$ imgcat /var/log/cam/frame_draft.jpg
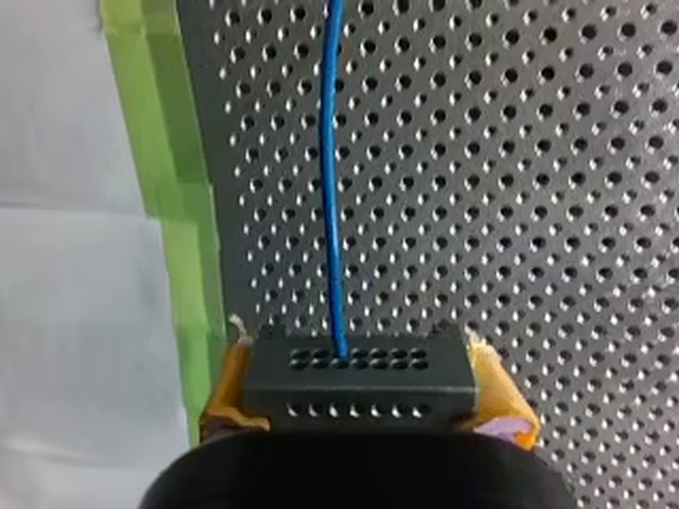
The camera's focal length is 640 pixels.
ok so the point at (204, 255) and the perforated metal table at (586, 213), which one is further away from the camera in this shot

The point at (204, 255)

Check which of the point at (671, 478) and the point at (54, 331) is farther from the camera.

The point at (54, 331)

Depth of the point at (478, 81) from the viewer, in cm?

Around 37.1 cm

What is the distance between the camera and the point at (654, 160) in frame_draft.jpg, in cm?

Around 36.4 cm

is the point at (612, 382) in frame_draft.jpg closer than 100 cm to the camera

Yep

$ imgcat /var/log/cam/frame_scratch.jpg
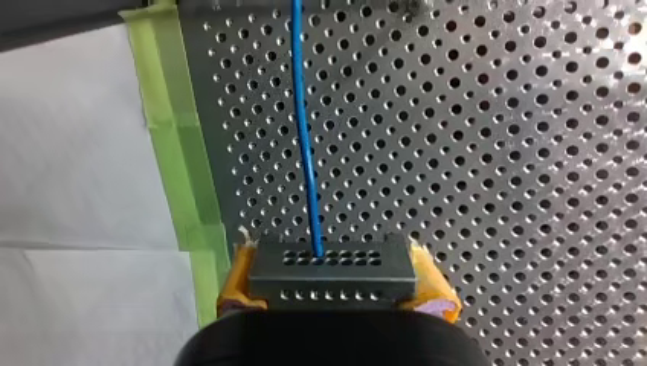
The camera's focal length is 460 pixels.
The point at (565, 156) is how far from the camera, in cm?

Around 34.5 cm

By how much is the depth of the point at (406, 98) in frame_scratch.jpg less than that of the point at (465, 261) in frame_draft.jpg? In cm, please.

5.4 cm

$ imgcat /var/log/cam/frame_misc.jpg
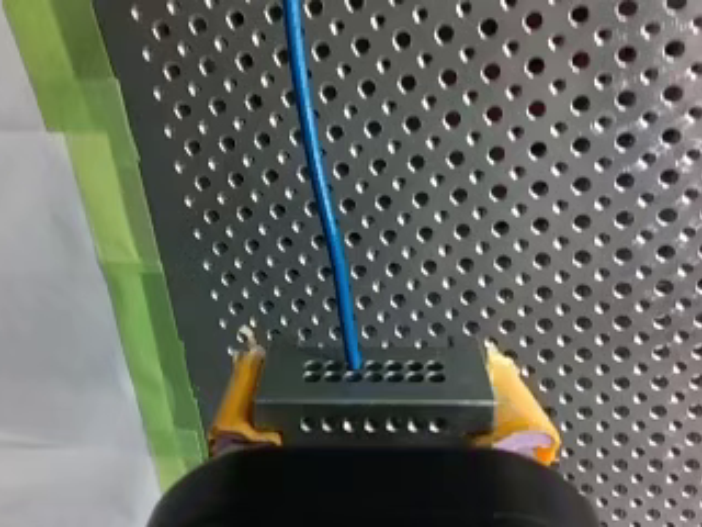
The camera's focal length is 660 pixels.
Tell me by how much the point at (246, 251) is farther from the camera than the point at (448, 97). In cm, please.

Around 5.9 cm

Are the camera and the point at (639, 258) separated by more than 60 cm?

Nope

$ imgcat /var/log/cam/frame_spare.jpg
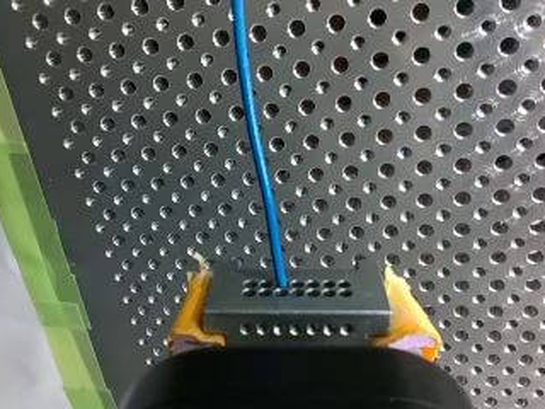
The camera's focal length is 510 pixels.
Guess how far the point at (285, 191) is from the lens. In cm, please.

Around 30.6 cm

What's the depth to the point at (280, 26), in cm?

Around 26.2 cm

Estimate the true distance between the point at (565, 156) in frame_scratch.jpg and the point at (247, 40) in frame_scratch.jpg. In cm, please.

Around 26.2 cm

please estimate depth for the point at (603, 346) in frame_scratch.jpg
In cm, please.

Around 37.8 cm

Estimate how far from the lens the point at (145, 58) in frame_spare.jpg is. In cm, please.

Around 28.5 cm

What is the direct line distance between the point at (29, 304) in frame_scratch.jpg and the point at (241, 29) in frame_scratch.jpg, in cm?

Around 39.4 cm

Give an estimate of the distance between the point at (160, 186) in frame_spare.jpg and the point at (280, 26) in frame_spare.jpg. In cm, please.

Around 12.5 cm

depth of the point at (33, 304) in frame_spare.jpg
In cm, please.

Around 39.8 cm

